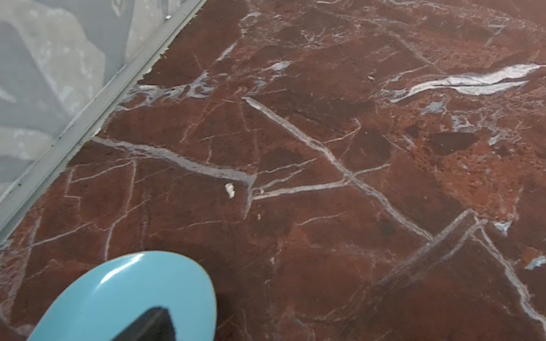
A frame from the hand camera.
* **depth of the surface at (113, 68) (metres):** 0.381
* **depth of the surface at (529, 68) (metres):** 0.221
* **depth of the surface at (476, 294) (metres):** 0.165
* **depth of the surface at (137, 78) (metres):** 0.294
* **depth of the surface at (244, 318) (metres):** 0.190
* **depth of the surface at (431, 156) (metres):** 0.206
